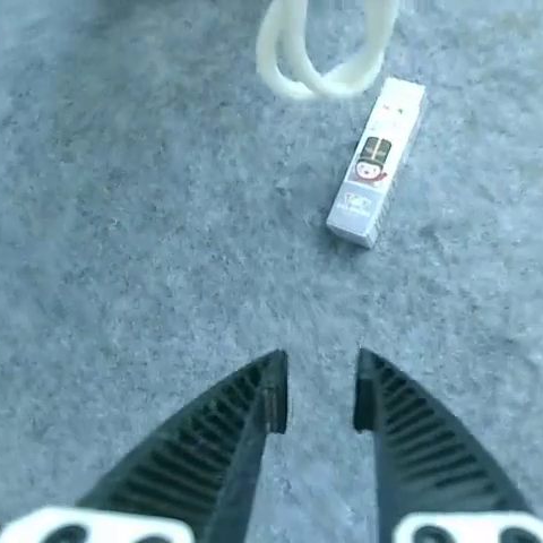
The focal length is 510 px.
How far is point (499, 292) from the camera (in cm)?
17.3
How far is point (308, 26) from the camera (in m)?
0.216
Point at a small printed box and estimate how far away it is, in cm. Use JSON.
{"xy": [389, 135], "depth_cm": 18.1}
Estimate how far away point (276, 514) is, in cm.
17.5
